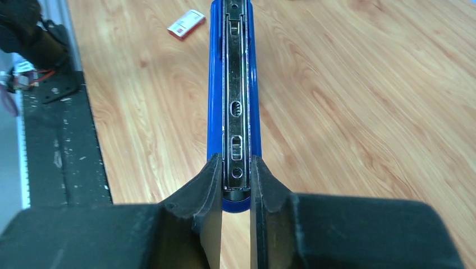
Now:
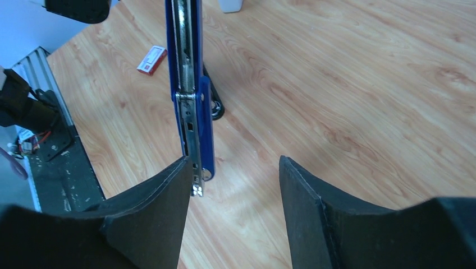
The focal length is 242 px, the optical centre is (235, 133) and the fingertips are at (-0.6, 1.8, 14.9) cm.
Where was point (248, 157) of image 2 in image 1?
[274, 158]
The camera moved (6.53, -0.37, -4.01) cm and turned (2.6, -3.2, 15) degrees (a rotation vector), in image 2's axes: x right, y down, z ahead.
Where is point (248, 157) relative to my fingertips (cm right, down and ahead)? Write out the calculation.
Same point in image 1: (274, 158)
Lens distortion: small
Corrected for the turn = (274, 158) rotated by (-2.6, 3.2, -15) degrees = (295, 156)
Parallax in x = 295 - 248 = 47 px
Pixels from centre = 295 - 235 = 60 px
Depth = (focal length * move right - pixels from centre * move ahead) / parallax = (242 * 6.53 - 60 * (-4.01)) / 47 = (1580.26 - (-240.6)) / 47 = 1820.86 / 47 = 38.7 cm
Right of the camera = (x - centre x) * depth / focal length = (248 - 235) * 38.7 / 242 = 2.1 cm
Down from the camera = (y - centre y) * depth / focal length = (157 - 133) * 38.7 / 242 = 3.8 cm
Offset = (right, down, depth) - fingertips = (2.1, 3.8, 38.7) - (-0.6, 1.8, 14.9) = (2.7, 2.0, 23.8) cm
Would closing now pinch that exact spot? no
